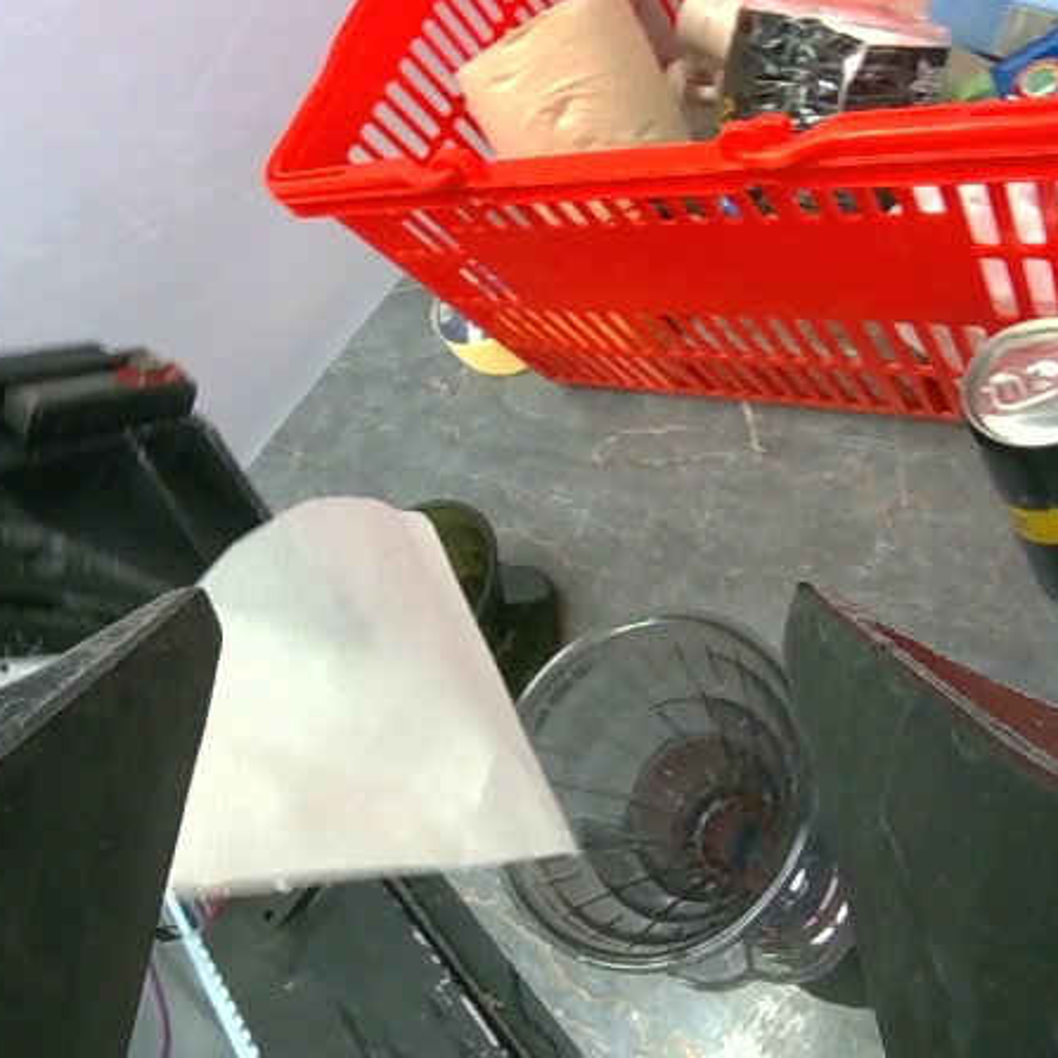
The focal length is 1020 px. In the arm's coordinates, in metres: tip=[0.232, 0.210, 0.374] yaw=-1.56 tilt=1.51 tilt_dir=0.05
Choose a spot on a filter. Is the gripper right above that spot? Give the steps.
Filter: pixel (701, 744)
Spot straight below the gripper: (981, 984)
Gap right in the picture ≈ -0.045 m
Gap up in the picture ≈ 0.055 m
Picture right, in the arm's axes = (cos(yaw), sin(yaw)) = (cos(-1.56), sin(-1.56)) = (0.011, -1.000)
Picture up, in the arm's axes = (-sin(yaw), cos(yaw)) = (1.000, 0.011)
Move = gap right · picture right + gap up · picture up = -0.045 · (0.011, -1.000) + 0.055 · (1.000, 0.011) = (0.055, 0.046) m
Target = tip + move = (0.232, 0.210) + (0.055, 0.046) = (0.287, 0.256) m
Length of the move = √(0.055² + 0.046²) = 0.072 m
Lined up (within 0.02 m)? 0.072 ≥ 0.02, so no
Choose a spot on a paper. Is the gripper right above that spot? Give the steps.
Paper: pixel (365, 768)
Spot straight below the gripper: (981, 984)
Gap right in the picture ≈ -0.078 m
Gap up in the picture ≈ 0.013 m
Picture right, in the arm's axes = (cos(yaw), sin(yaw)) = (cos(-1.56), sin(-1.56)) = (0.011, -1.000)
Picture up, in the arm's axes = (-sin(yaw), cos(yaw)) = (1.000, 0.011)
Move = gap right · picture right + gap up · picture up = -0.078 · (0.011, -1.000) + 0.013 · (1.000, 0.011) = (0.012, 0.078) m
Target = tip + move = (0.232, 0.210) + (0.012, 0.078) = (0.244, 0.288) m
Length of the move = √(0.012² + 0.078²) = 0.079 m
Lined up (within 0.02 m)? 0.079 ≥ 0.02, so no
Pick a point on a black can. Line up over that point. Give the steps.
Black can: pixel (1056, 405)
Spot straight below the gripper: (981, 984)
Gap right in the picture ≈ 0.091 m
Gap up in the picture ≈ 0.150 m
Picture right, in the arm's axes = (cos(yaw), sin(yaw)) = (cos(-1.56), sin(-1.56)) = (0.011, -1.000)
Picture up, in the arm's axes = (-sin(yaw), cos(yaw)) = (1.000, 0.011)
Move = gap right · picture right + gap up · picture up = 0.091 · (0.011, -1.000) + 0.150 · (1.000, 0.011) = (0.151, -0.089) m
Target = tip + move = (0.232, 0.210) + (0.151, -0.089) = (0.383, 0.121) m
Length of the move = √(0.151² + (-0.089)²) = 0.175 m
Lined up already (within 0.02 m)? 0.175 ≥ 0.02, so no
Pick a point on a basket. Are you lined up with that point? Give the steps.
Basket: pixel (777, 266)
Spot straight below the gripper: (981, 984)
Gap right in the picture ≈ 0.013 m, ignoring height (the point only appears left of the landing spot because of the viewpoint)
Gap up in the picture ≈ 0.253 m
Picture right, in the arm's axes = (cos(yaw), sin(yaw)) = (cos(-1.56), sin(-1.56)) = (0.011, -1.000)
Picture up, in the arm's axes = (-sin(yaw), cos(yaw)) = (1.000, 0.011)
Move = gap right · picture right + gap up · picture up = 0.013 · (0.011, -1.000) + 0.253 · (1.000, 0.011) = (0.253, -0.010) m
Target = tip + move = (0.232, 0.210) + (0.253, -0.010) = (0.485, 0.200) m
Length of the move = √(0.253² + (-0.010)²) = 0.253 m
Lined up (within 0.02 m)? 0.253 ≥ 0.02, so no
